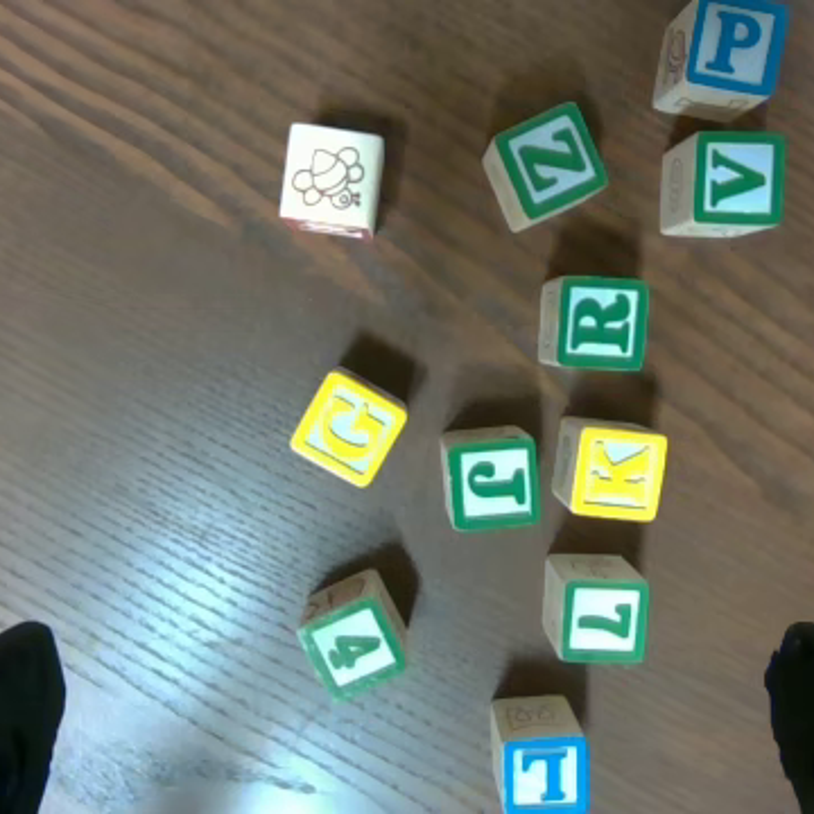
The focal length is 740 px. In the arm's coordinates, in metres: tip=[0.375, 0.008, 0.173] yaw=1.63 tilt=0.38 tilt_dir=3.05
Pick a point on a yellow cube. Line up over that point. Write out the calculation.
Yellow cube: pixel (351, 426)
Spot straight below the gripper: (380, 472)
Offset right in the image ≈ -0.010 m
Offset up in the image ≈ 0.016 m
Image right, in the arm's axes = (cos(yaw), sin(yaw)) = (cos(1.63), sin(1.63)) = (-0.059, 0.998)
Image up, in the arm's axes = (-sin(yaw), cos(yaw)) = (-0.998, -0.059)
Move = offset right · image right + offset up · image up = -0.010 · (-0.059, 0.998) + 0.016 · (-0.998, -0.059) = (-0.015, -0.011) m
New position = tip + move = (0.375, 0.008) + (-0.015, -0.011) = (0.360, -0.003) m
Distance to move = √((-0.015)² + (-0.011)²) = 0.019 m
Lined up before moving (within 0.02 m)? 0.019 < 0.02, so yes
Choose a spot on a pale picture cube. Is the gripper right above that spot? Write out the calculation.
Pale picture cube: pixel (338, 157)
Spot straight below the gripper: (380, 472)
Offset right in the image ≈ -0.015 m
Offset up in the image ≈ 0.103 m
Image right, in the arm's axes = (cos(yaw), sin(yaw)) = (cos(1.63), sin(1.63)) = (-0.059, 0.998)
Image up, in the arm's axes = (-sin(yaw), cos(yaw)) = (-0.998, -0.059)
Move = offset right · image right + offset up · image up = -0.015 · (-0.059, 0.998) + 0.103 · (-0.998, -0.059) = (-0.102, -0.021) m
New position = tip + move = (0.375, 0.008) + (-0.102, -0.021) = (0.273, -0.013) m
Distance to move = √((-0.102)² + (-0.021)²) = 0.104 m
Lined up (within 0.02 m)? 0.104 ≥ 0.02, so no
